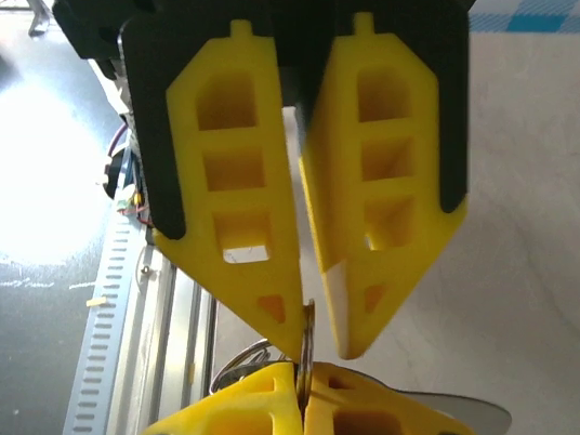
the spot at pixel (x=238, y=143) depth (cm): 7.6
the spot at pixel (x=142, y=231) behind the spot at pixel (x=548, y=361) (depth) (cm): 7.0
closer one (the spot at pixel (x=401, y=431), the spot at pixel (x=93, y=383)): spot at pixel (x=401, y=431)
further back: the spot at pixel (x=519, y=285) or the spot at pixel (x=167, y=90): spot at pixel (x=519, y=285)
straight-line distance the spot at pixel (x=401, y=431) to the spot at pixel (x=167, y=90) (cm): 6.7
